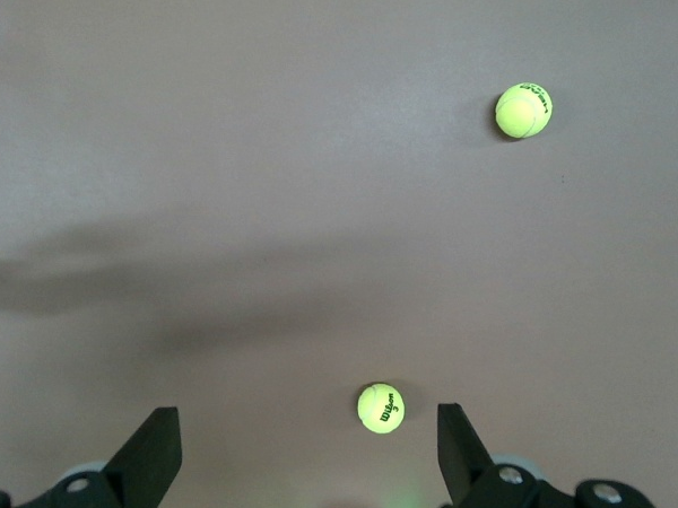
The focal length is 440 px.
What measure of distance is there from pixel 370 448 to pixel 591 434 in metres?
0.344

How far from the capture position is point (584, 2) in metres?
0.558

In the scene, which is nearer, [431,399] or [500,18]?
[500,18]

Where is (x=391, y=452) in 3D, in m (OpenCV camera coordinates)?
(0.083, 0.315, 0.692)

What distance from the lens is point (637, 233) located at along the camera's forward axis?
611mm

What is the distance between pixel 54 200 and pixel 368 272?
0.473 meters

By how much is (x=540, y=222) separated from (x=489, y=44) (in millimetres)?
252

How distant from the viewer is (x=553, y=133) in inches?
23.25

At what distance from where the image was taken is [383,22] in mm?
572

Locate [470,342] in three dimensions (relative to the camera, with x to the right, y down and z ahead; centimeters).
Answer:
(19.6, 13.2, 65.2)

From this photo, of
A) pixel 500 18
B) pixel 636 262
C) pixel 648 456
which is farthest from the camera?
pixel 648 456

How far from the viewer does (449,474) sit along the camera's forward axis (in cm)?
13.2

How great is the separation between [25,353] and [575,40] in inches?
36.43

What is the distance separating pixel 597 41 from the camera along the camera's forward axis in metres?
0.566

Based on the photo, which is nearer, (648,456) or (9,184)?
(9,184)

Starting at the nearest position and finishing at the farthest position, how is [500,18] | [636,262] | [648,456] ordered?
[500,18], [636,262], [648,456]

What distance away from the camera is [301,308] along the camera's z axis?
2.140ft

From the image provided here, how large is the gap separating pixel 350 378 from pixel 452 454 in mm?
554

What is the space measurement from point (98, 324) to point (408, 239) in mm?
489

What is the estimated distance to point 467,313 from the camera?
64.3 cm

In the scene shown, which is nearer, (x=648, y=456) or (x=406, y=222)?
(x=406, y=222)

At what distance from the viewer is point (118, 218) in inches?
25.08

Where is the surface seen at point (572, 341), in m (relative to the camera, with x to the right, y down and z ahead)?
(0.346, 0.130, 0.645)
